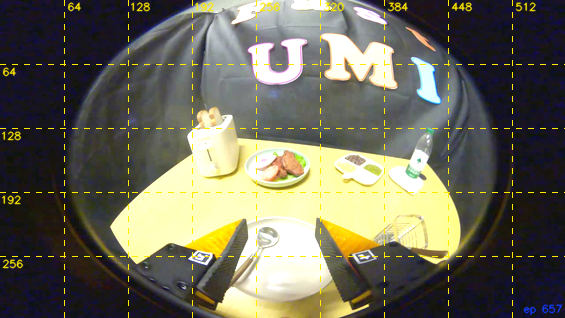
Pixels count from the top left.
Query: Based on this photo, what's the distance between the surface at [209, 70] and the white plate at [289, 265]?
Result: 1023 mm
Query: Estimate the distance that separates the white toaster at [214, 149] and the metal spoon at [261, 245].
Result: 323 mm
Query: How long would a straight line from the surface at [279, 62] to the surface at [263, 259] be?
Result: 809 mm
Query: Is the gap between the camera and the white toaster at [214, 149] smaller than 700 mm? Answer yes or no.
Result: Yes
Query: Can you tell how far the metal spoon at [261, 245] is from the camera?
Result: 232 mm
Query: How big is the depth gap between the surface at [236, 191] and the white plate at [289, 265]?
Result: 192 mm
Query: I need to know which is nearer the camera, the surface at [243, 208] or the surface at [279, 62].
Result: The surface at [243, 208]
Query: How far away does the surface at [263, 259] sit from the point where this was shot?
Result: 210 mm
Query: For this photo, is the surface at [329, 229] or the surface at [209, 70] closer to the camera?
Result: The surface at [329, 229]
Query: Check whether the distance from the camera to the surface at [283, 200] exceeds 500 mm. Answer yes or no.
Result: No
